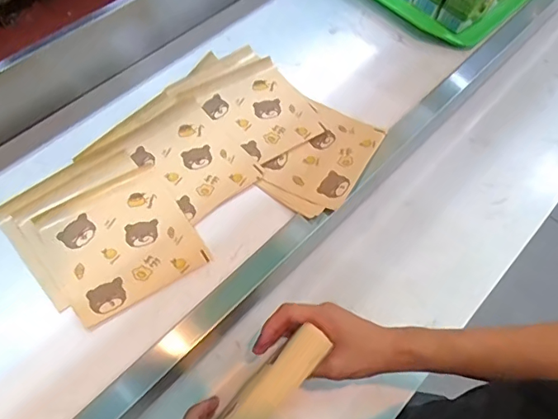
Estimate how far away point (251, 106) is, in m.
0.606
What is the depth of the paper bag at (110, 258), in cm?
51.5
